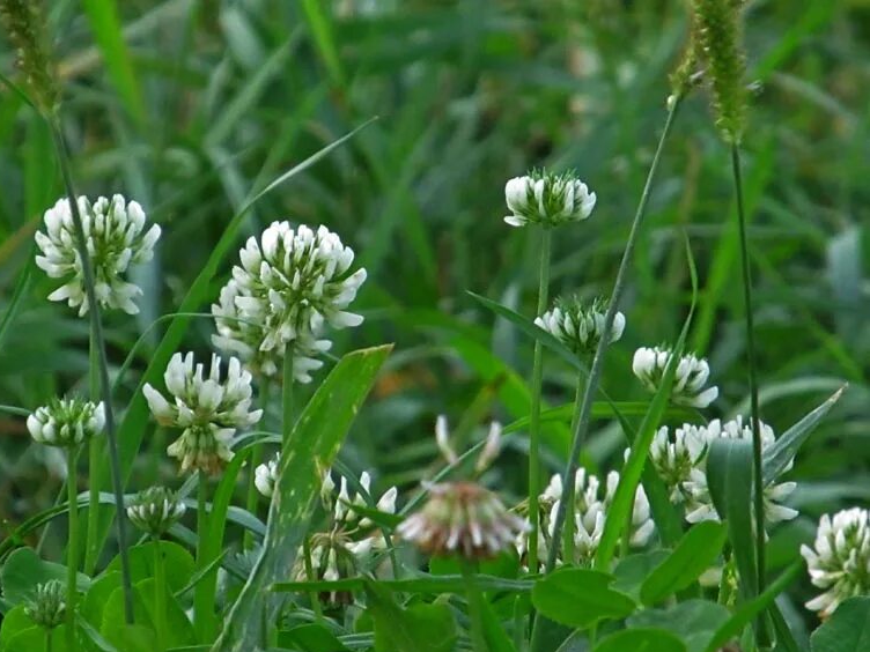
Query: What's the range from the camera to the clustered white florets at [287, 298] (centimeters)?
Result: about 42.4cm
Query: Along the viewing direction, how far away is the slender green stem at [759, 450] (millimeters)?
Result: about 378mm
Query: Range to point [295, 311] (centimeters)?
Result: about 42.3cm
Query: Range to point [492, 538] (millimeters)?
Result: about 340mm
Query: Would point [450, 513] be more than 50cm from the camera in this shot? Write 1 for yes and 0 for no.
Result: 0
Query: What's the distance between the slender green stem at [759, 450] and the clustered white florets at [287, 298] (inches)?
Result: about 3.1in
